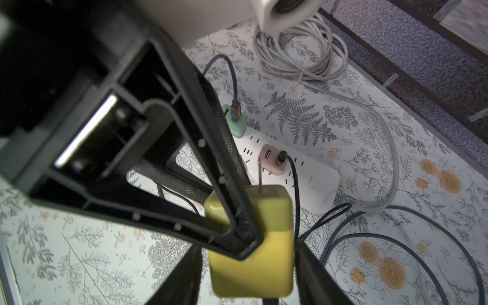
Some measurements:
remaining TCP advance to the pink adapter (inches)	5.8
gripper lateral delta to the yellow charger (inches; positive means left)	-0.4
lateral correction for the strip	right
